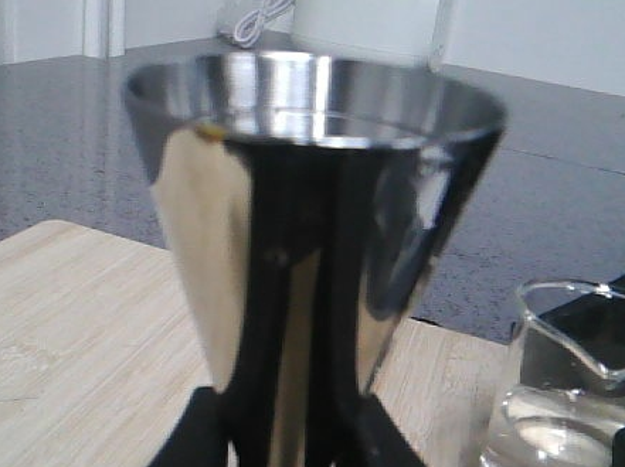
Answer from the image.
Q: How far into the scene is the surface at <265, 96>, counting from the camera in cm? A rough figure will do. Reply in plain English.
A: From where the picture was taken, the surface at <265, 96> is about 11 centimetres away.
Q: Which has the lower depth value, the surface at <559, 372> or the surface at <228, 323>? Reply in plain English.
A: Of the two, the surface at <559, 372> and the surface at <228, 323>, the one nearest the camera is the surface at <228, 323>.
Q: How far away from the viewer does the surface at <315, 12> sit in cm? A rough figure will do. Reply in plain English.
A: The surface at <315, 12> sits 94 centimetres from the camera.
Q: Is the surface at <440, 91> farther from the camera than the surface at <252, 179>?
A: yes
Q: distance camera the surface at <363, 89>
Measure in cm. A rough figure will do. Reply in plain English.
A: In this image, the depth of the surface at <363, 89> is roughly 11 centimetres.
